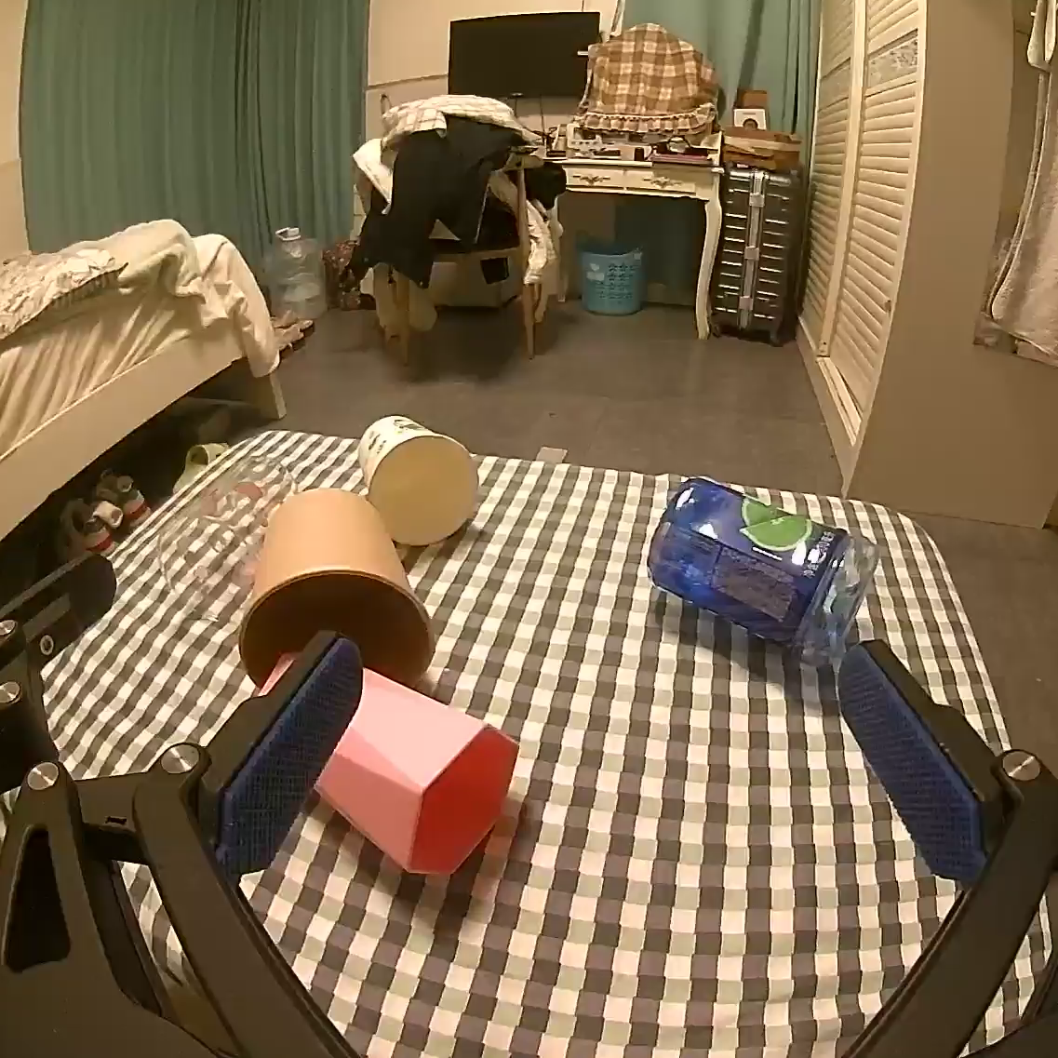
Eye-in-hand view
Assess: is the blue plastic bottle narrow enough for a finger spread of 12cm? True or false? True.
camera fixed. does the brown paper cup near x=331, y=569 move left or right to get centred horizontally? Right.
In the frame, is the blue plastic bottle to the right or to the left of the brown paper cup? Right.
